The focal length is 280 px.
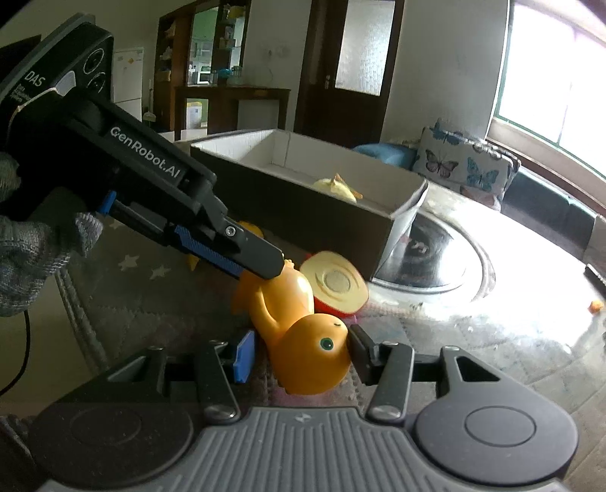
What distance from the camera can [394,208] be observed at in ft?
1.295

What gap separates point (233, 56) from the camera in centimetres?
250.9

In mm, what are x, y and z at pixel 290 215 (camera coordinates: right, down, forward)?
(-13, -46, 270)

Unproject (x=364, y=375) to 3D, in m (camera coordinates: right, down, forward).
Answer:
(0.022, 0.041, 0.097)

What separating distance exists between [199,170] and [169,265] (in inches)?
5.73

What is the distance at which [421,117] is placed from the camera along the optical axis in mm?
1738

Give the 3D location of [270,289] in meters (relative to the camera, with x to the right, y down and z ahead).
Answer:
(-0.017, 0.013, 0.141)

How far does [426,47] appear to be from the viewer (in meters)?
1.473

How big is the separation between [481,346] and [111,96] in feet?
14.161

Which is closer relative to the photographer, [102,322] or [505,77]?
[102,322]

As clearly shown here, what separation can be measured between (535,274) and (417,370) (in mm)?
393

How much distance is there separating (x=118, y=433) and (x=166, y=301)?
0.562 feet

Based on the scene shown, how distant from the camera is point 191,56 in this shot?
3012 millimetres

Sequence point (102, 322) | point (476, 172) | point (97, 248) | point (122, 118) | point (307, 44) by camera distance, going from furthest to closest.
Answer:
point (307, 44), point (476, 172), point (97, 248), point (102, 322), point (122, 118)

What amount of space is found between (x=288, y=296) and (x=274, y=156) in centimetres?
40.0

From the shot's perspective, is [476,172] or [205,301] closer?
[205,301]

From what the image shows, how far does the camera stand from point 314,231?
0.265 m

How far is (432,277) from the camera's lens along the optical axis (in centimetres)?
27.9

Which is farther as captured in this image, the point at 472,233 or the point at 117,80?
the point at 117,80

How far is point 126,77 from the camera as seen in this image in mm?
2632

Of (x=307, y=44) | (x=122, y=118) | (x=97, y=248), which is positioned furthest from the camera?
(x=307, y=44)

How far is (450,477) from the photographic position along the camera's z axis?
35 mm

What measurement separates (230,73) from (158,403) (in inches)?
123.56
